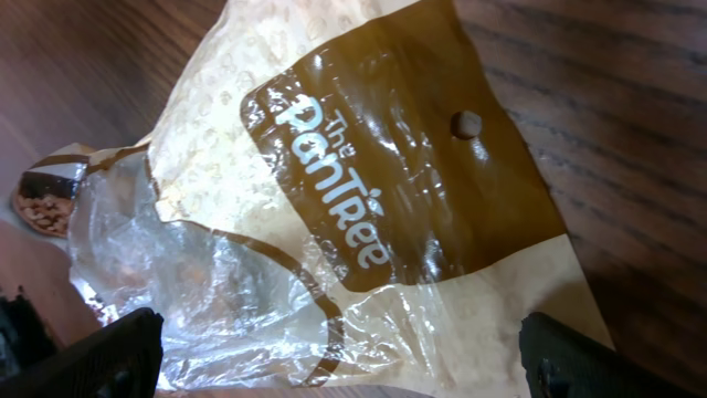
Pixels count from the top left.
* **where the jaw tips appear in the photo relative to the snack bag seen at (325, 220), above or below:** below
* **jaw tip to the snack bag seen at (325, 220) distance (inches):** 1.2
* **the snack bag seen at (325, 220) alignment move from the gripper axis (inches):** 0.3 left, 1.0 up
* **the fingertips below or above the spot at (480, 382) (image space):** above
